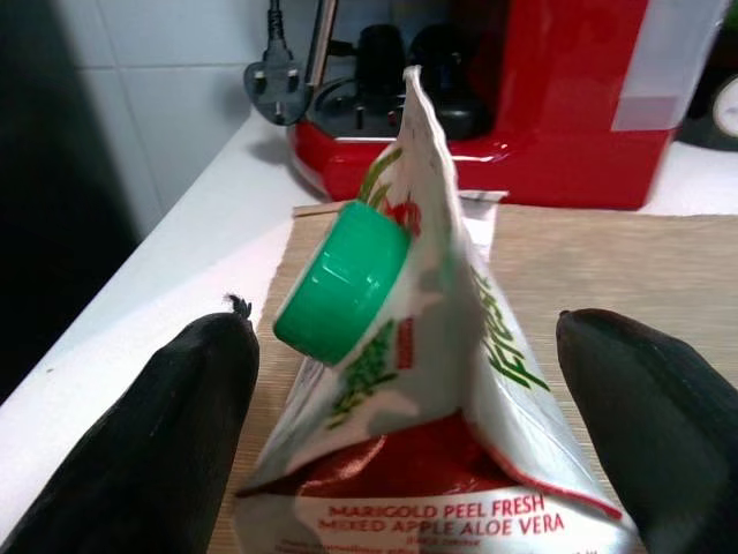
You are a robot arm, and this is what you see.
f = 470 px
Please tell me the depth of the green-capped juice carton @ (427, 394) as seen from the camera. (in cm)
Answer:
It's about 8.0 cm away.
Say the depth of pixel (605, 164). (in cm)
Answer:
About 27.5 cm from the camera.
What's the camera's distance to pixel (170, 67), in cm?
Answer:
Roughly 48.0 cm from the viewpoint.
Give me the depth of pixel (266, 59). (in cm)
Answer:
Close to 33.5 cm.
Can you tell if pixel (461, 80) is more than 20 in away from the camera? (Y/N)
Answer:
N
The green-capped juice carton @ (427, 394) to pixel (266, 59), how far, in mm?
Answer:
Best guess: 322 mm.
